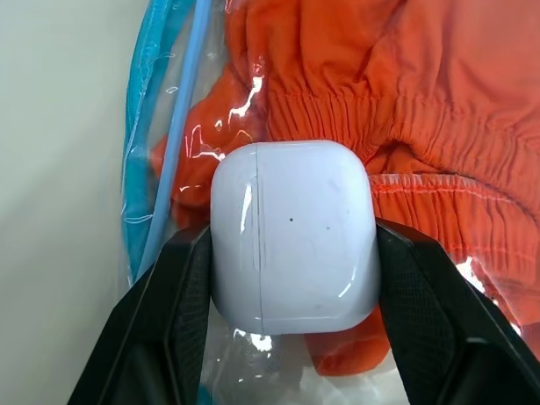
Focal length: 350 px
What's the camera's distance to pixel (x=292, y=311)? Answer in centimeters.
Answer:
8.2 centimeters.
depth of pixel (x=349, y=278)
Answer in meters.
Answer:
0.083 meters.
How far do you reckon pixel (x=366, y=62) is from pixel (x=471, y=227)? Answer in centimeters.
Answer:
6.5 centimeters.
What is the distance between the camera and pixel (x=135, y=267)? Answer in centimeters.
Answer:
10.2 centimeters.
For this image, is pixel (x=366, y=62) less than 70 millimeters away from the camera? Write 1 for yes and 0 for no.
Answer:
0
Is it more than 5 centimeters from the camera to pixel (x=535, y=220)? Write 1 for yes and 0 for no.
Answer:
1
